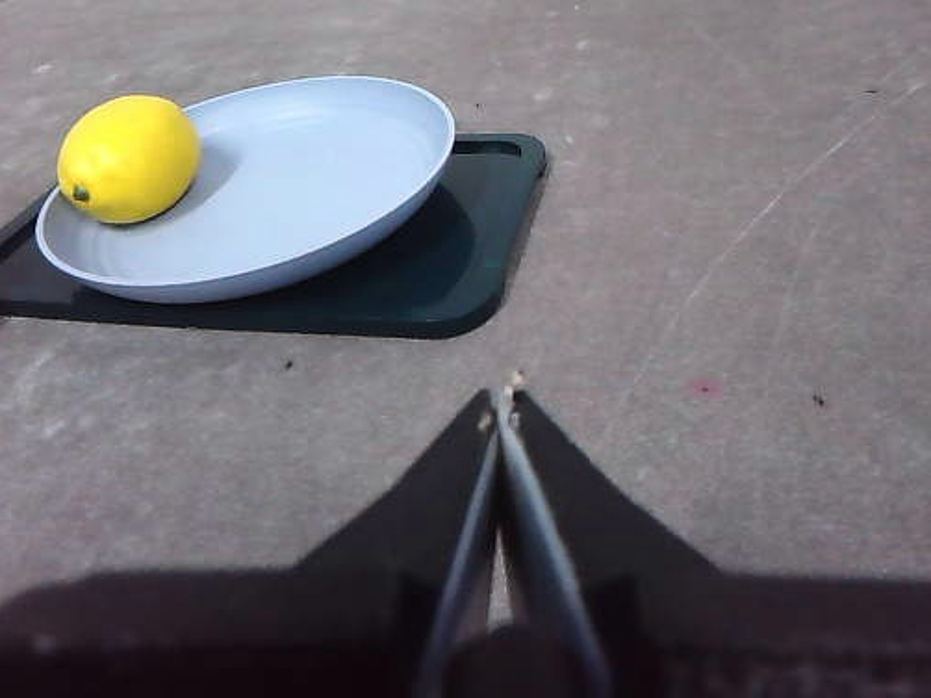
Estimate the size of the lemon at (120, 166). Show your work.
Real size ≈ 6.8 cm
Edge pixels: (80, 207), (178, 109)
Size in the image = √((178 - 80)² + (207 - 109)²) = 139 px
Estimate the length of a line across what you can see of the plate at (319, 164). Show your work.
Real size ≈ 19.0 cm
Edge pixels: (42, 248), (454, 135)
Size in the image = √((454 - 42)² + (248 - 135)²) = 427 px
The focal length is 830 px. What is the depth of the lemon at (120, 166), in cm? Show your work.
Depth = focal length · real size / size in the image = 830 · 6.8 / 139 = 40.6 cm
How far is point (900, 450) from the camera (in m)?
0.263
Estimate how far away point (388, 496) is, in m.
0.094
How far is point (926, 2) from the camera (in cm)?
57.0
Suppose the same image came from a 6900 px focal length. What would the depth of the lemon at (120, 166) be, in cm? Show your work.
Depth = focal length · real size / size in the image = 6900 · 6.8 / 139 = 337.6 cm
